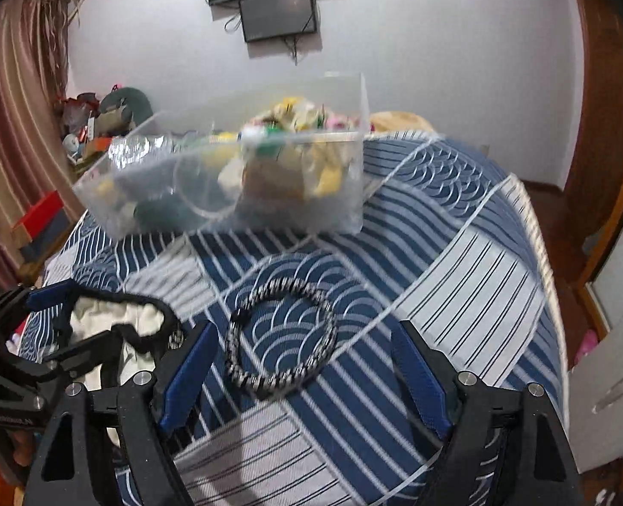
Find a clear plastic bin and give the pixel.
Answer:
(233, 179)

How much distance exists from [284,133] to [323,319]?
0.100 meters

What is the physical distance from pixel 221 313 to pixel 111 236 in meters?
0.182

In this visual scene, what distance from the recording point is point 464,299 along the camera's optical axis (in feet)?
0.409

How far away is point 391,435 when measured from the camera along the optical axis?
0.096 m

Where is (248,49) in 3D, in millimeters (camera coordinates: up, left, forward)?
(1172, 351, 1157)

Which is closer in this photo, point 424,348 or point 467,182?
point 424,348

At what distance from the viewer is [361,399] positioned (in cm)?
11.0

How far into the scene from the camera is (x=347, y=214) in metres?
0.162

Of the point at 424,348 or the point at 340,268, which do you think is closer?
the point at 424,348

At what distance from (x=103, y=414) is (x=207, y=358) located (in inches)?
2.06

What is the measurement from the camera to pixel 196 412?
0.110m

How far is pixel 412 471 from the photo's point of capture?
0.266 ft

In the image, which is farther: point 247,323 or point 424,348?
point 247,323

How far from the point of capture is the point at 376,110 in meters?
1.368

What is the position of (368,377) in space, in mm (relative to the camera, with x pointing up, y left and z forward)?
(-60, -28, 116)

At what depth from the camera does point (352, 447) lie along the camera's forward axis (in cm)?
9.5

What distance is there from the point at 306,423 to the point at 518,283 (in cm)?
13.6
